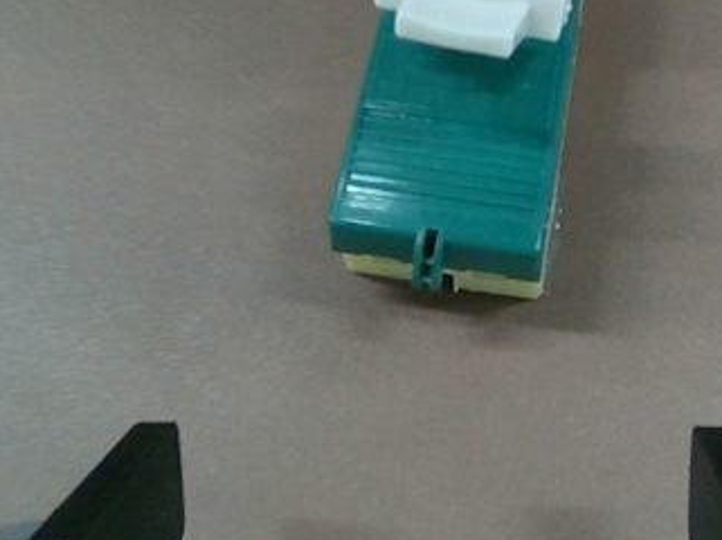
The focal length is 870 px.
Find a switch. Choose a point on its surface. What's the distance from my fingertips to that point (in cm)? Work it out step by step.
Where the fingertips would meet: pixel (435, 476), depth ≈ 16.4 cm
Switch: pixel (457, 104), depth ≈ 18.3 cm
Ahead = object depth − fingertip depth = 18.3 − 16.4 = 1.9 cm
Right of the fingertips ≈ 0.3 cm
Down from the fingertips ≈ -7.1 cm
Total distance = √(ahead² + right² + down²) = √(1.9² + 0.3² + (-7.1)²) = 7.4 cm
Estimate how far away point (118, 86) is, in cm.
22.3
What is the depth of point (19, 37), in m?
0.231
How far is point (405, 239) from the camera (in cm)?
17.3
